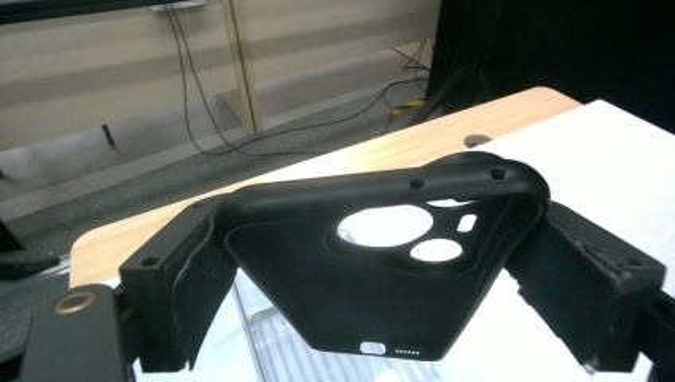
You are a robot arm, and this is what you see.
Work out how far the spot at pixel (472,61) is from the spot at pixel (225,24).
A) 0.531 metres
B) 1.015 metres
B) 1.015 metres
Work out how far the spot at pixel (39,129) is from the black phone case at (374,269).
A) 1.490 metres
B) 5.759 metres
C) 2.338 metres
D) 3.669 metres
A) 1.490 metres
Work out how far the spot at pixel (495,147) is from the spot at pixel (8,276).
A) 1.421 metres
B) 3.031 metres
A) 1.421 metres
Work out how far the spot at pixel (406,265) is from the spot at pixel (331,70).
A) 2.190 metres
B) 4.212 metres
A) 2.190 metres
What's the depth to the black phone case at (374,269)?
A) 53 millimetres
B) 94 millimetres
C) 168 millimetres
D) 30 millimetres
B) 94 millimetres
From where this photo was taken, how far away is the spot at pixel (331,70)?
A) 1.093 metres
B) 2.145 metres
B) 2.145 metres
